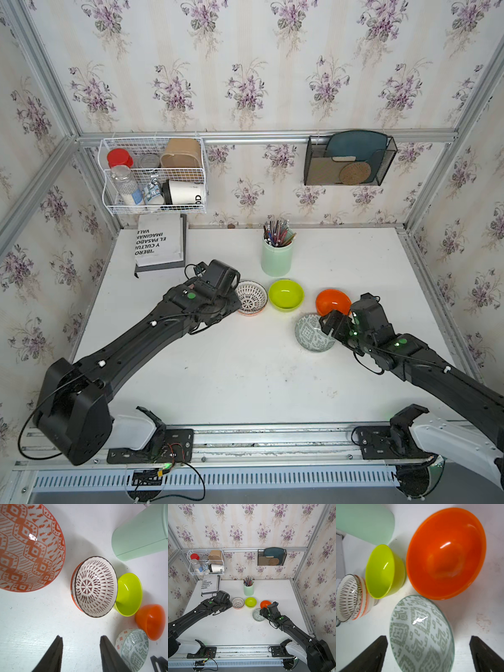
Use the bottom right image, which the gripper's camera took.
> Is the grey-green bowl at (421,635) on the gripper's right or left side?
left
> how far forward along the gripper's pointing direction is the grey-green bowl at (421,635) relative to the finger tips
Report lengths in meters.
0.067
